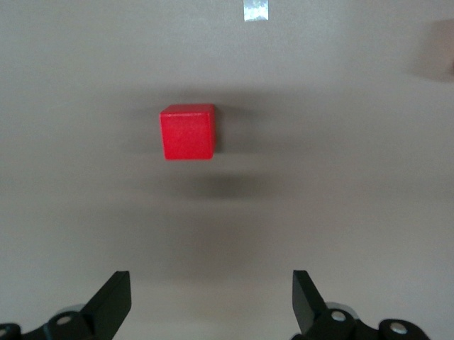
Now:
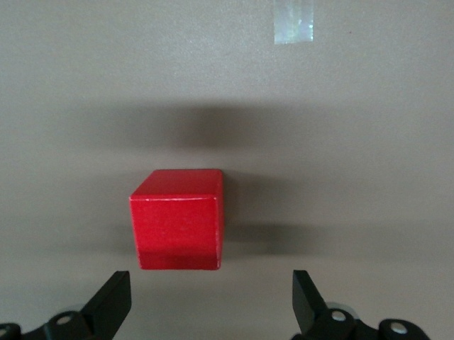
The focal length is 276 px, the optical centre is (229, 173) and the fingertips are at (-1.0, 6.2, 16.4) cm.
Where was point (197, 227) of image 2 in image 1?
[198, 132]
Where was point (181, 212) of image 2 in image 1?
[189, 123]
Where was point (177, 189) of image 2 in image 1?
[186, 110]
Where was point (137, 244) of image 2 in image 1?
[163, 144]
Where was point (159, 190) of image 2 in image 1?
[176, 111]
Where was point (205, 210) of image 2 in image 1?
[202, 121]
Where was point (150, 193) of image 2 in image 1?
[171, 112]
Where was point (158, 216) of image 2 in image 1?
[176, 125]
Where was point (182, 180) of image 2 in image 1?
[189, 108]
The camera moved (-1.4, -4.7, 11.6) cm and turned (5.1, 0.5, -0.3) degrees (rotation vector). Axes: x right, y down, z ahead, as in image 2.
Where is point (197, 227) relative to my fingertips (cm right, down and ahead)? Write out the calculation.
Same point in image 1: (198, 132)
Lens distortion: small
Corrected for the turn = (198, 132) rotated by (-5.1, -0.5, 0.3) degrees = (196, 157)
Disparity in y = 157 - 227 = -70 px
Pixels from centre = 157 - 173 = -16 px
Depth = (focal length · move down - pixels from centre · move ahead) / disparity = (276 · (-4.7) - (-16) · 11.6) / (-70) = (-1297.2 - (-185.6)) / (-70) = -1111.6 / (-70) = 15.9 cm
Right of the camera = (x - centre x) · depth / focal length = (197 - 229) · 15.9 / 276 = -1.8 cm
Down from the camera = (y - centre y) · depth / focal length = (227 - 173) · 15.9 / 276 = 3.1 cm
From the fingertips = (right, down, depth) - fingertips = (-1.8, 3.1, 15.9) - (-1.0, 6.2, 16.4) = (-0.8, -3.1, -0.5) cm
Between the fingers? no
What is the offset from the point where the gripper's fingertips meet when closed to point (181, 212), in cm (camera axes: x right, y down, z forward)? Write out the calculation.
Same point in image 1: (189, 123)
Lens distortion: small
Corrected for the turn = (189, 123) rotated by (-5.1, -0.5, 0.3) degrees = (187, 148)
Disparity in y = 148 - 212 = -64 px
Pixels from centre = 148 - 173 = -25 px
Depth = (focal length · move down - pixels from centre · move ahead) / disparity = (276 · (-4.7) - (-25) · 11.6) / (-64) = (-1297.2 - (-290)) / (-64) = -1007.2 / (-64) = 15.7 cm
Right of the camera = (x - centre x) · depth / focal length = (181 - 229) · 15.7 / 276 = -2.7 cm
Down from the camera = (y - centre y) · depth / focal length = (212 - 173) · 15.7 / 276 = 2.2 cm
From the fingertips = (right, down, depth) - fingertips = (-2.7, 2.2, 15.7) - (-1.0, 6.2, 16.4) = (-1.7, -4.0, -0.7) cm
Between the fingers? no
